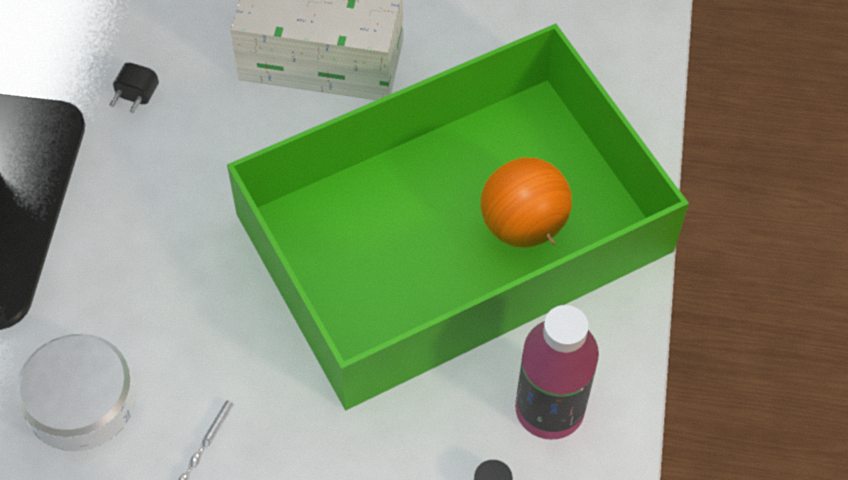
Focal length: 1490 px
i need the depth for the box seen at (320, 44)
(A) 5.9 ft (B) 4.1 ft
B
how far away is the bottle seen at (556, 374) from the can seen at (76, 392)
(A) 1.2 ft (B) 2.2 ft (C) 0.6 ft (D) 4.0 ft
A
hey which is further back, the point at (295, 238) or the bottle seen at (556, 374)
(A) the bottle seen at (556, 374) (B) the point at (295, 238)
B
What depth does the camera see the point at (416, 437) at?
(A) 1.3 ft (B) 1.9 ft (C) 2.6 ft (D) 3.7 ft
D
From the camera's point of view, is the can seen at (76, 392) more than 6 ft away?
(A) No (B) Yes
A
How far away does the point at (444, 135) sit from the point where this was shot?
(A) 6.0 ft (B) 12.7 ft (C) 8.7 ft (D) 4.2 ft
D
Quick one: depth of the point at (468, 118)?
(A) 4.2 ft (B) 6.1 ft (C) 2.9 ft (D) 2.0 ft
A
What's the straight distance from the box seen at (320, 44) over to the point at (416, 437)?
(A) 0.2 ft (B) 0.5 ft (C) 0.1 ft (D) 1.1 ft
D
